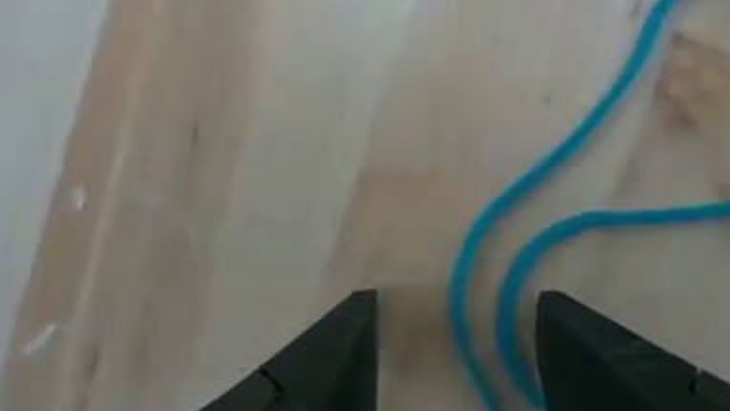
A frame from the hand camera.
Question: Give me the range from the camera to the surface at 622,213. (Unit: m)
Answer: ~0.115m

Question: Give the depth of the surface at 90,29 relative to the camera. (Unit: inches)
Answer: ~4.4in

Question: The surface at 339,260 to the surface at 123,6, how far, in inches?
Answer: ~2.3in

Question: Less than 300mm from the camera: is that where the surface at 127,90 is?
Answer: yes

